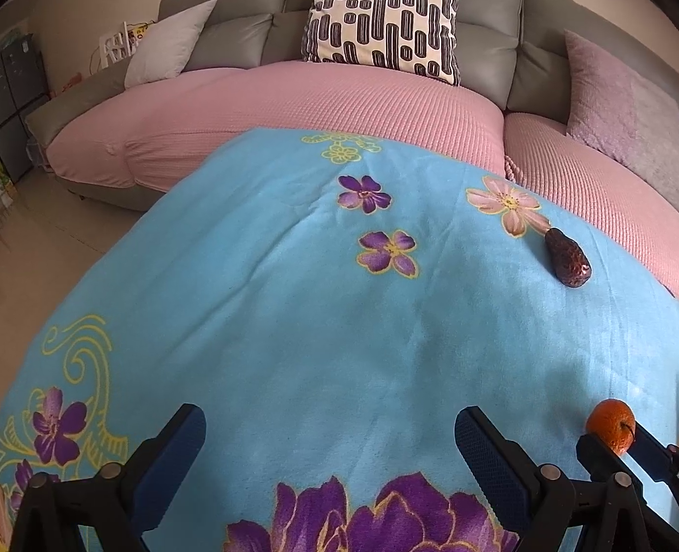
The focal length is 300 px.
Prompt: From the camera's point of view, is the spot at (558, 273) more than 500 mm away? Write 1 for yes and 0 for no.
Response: 0

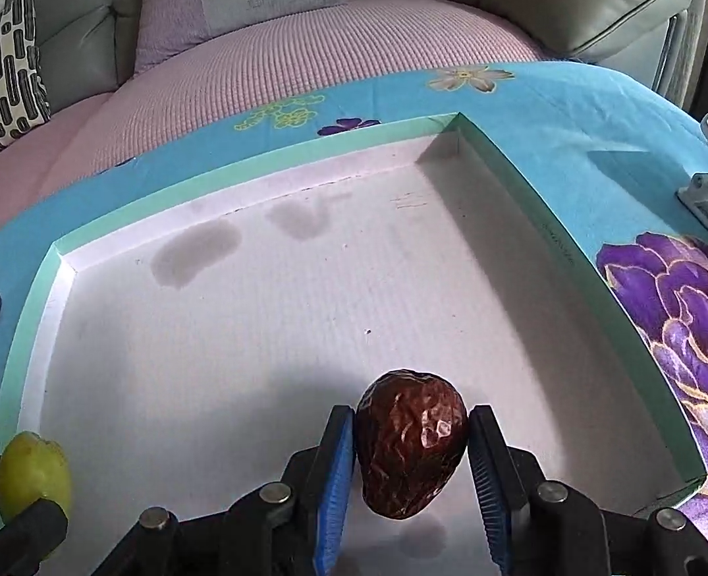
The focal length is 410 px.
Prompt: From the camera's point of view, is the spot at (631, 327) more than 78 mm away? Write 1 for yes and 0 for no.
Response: 1

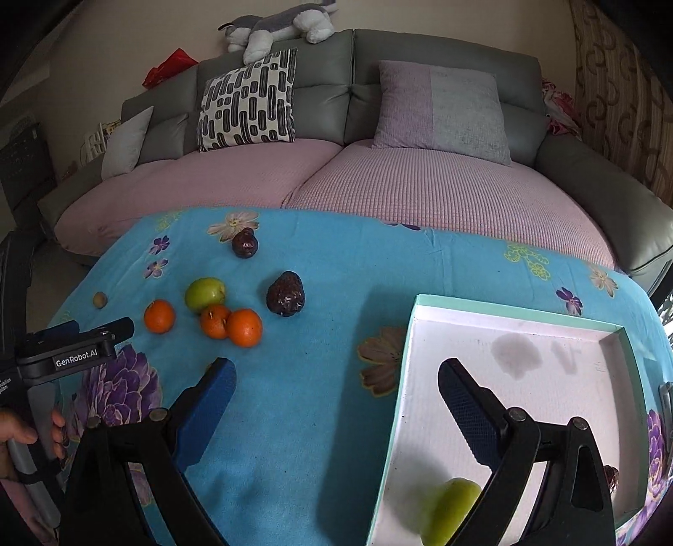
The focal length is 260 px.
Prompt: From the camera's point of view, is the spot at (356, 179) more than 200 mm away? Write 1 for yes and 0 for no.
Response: 1

